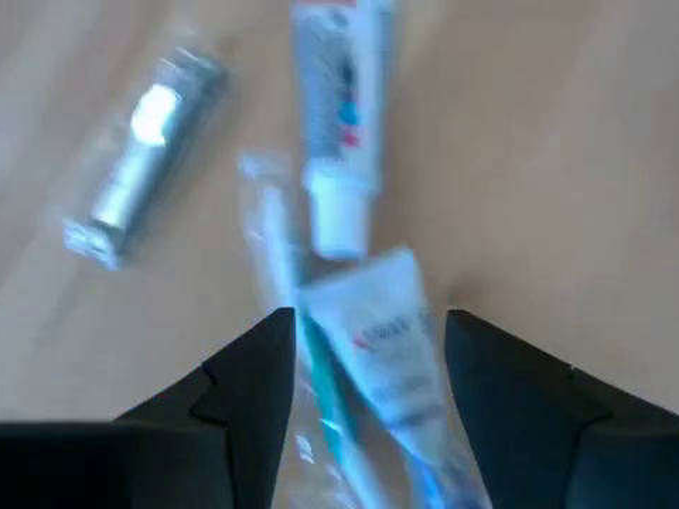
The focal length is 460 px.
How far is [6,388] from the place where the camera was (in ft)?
0.509

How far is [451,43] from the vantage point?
161mm

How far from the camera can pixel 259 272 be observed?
155 mm

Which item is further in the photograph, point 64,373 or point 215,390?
point 64,373

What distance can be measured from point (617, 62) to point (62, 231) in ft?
0.664

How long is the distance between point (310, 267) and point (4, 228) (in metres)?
0.113

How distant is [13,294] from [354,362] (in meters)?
0.124

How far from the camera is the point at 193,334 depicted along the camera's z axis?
154 millimetres

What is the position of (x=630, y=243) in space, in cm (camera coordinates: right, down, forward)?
(9.4, -0.3, 14.9)

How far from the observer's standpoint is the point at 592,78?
0.514 feet

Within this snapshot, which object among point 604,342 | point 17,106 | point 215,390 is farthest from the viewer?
point 17,106

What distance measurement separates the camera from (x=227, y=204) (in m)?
0.159

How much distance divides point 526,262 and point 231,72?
12.2 centimetres

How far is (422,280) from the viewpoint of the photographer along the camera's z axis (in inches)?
5.97

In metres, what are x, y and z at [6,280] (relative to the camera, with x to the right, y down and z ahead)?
(-0.119, 0.009, 0.160)

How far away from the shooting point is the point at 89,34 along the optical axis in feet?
0.559

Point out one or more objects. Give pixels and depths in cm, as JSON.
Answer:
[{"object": "sachet", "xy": [379, 347], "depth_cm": 13.4}]
